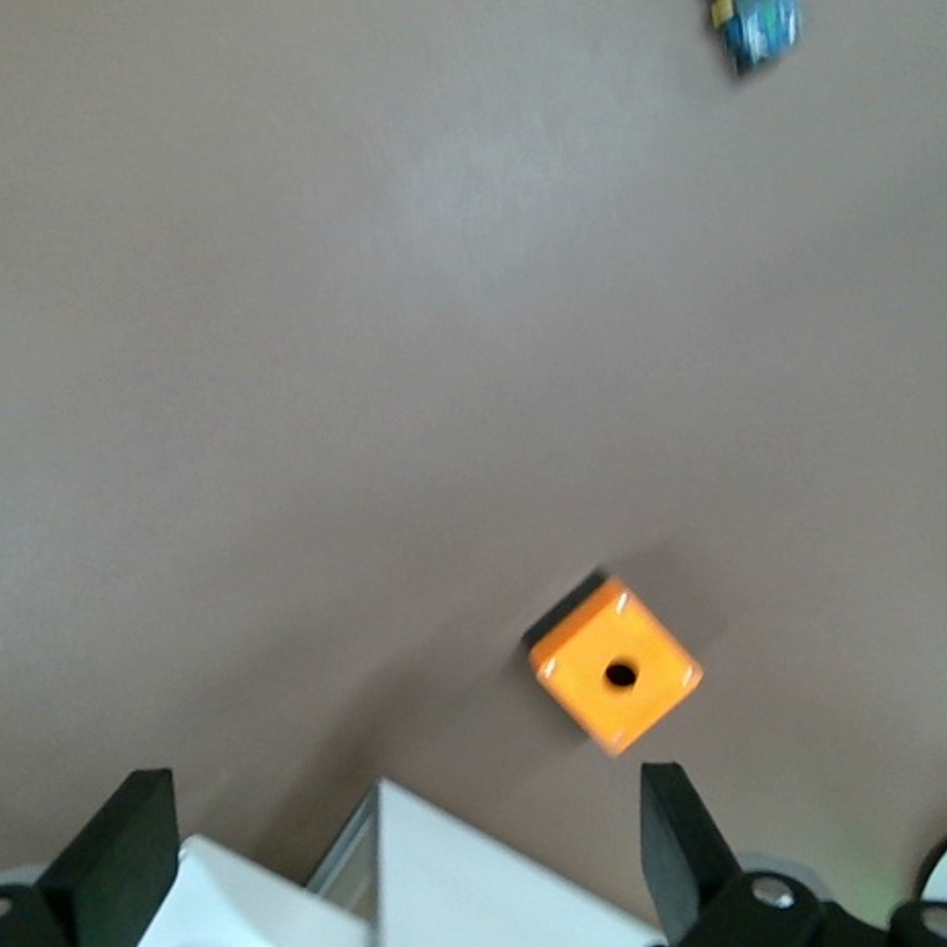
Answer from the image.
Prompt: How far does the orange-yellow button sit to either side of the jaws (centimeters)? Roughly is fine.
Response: Right 10 centimeters

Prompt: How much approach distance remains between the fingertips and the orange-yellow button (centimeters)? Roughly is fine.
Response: 31 centimeters

